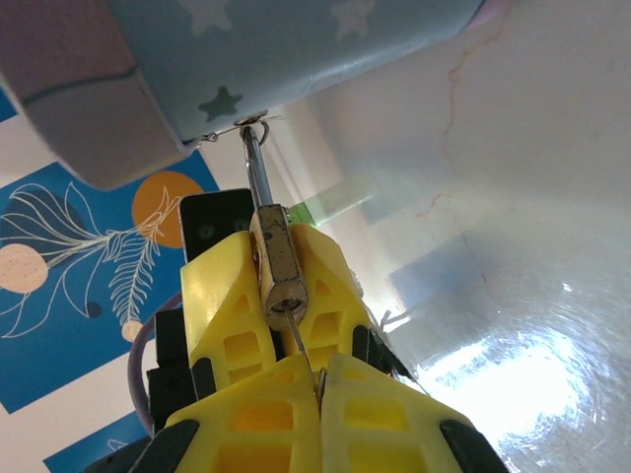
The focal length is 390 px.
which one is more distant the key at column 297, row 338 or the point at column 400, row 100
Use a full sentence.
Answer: Comparing the key at column 297, row 338 with the point at column 400, row 100, the object at greater depth is the point at column 400, row 100.
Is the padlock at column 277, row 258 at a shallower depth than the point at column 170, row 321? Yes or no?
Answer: Yes
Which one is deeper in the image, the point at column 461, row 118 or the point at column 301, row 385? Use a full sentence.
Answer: Of the point at column 301, row 385 and the point at column 461, row 118, the one with the larger depth is the point at column 461, row 118.
